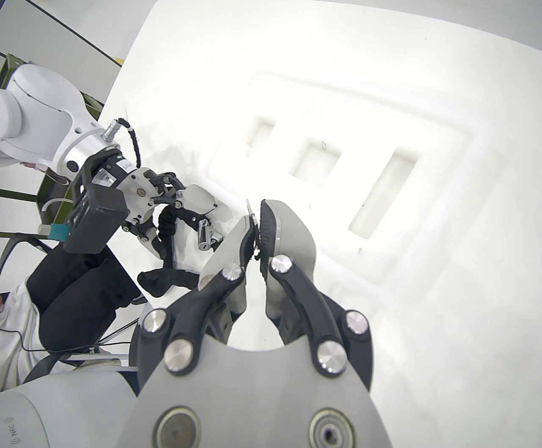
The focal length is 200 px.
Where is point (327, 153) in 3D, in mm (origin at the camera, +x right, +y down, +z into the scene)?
(78, -75, 239)

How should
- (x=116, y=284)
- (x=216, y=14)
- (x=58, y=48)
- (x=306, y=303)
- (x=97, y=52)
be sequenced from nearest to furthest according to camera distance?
(x=306, y=303)
(x=216, y=14)
(x=116, y=284)
(x=58, y=48)
(x=97, y=52)

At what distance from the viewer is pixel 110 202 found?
0.584ft

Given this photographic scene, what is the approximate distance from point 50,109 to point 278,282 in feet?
1.009

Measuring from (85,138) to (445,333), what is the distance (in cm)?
46.2

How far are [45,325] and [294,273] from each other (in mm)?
955

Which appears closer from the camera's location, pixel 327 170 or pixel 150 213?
pixel 327 170

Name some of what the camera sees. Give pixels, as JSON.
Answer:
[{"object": "key", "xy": [250, 212]}]

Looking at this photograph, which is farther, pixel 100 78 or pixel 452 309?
pixel 100 78

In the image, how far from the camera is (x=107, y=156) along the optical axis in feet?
0.794

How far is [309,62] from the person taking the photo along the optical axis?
0.290 m

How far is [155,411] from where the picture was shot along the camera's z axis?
0.155 feet

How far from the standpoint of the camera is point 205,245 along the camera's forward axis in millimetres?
292

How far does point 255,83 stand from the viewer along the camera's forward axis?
11.21 inches

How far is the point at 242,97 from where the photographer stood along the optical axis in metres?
0.292

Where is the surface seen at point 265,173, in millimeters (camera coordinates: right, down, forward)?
(4, -57, 268)

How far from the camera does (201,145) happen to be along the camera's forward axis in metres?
0.367

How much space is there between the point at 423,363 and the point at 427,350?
15mm
